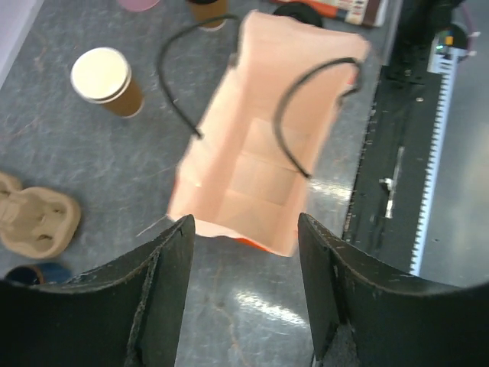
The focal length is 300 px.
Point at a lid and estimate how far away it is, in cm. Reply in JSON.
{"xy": [101, 70], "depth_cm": 46.6}
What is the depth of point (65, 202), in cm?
47.1
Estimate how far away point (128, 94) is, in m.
0.49
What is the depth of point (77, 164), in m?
0.55
